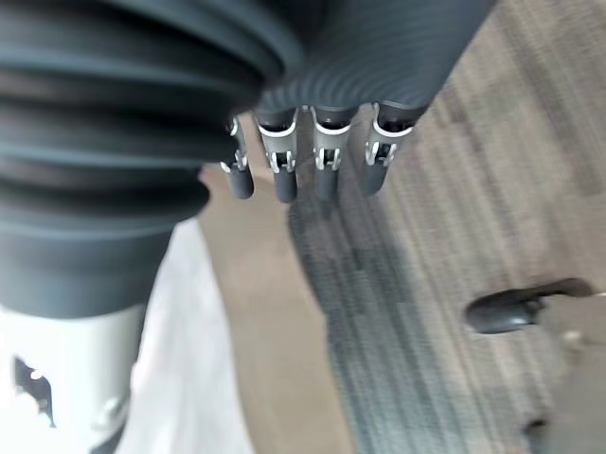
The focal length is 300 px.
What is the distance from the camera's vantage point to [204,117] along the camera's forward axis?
5.9 centimetres

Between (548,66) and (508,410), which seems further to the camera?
(508,410)

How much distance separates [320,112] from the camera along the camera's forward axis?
0.405 feet

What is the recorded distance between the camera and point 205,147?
0.061 metres

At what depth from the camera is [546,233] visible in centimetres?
53.5

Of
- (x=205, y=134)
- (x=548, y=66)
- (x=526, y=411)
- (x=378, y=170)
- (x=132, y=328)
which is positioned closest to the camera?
(x=205, y=134)

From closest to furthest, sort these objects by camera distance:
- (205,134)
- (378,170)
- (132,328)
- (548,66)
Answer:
(205,134)
(132,328)
(378,170)
(548,66)

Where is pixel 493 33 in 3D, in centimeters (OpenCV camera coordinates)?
(38.1, -38.6, 55.2)

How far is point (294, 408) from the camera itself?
0.364 meters

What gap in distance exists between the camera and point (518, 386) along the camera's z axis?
578mm

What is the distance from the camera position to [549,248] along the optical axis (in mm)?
535

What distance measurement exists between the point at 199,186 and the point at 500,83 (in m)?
0.695

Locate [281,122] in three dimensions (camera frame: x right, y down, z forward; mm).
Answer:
(-3, -48, 120)

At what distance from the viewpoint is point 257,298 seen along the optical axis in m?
0.368

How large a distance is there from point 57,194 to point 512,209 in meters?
0.685

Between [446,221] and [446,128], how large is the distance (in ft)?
0.619

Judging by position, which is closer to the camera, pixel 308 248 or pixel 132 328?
pixel 132 328

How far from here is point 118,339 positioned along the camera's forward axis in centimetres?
9.3

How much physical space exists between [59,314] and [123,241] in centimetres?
2.4

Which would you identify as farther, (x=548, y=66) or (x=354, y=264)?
(x=354, y=264)

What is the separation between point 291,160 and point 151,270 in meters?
0.091

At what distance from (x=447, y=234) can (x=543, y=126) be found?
0.243 metres

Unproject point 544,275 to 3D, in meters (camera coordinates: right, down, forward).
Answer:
(0.464, 0.062, 0.542)
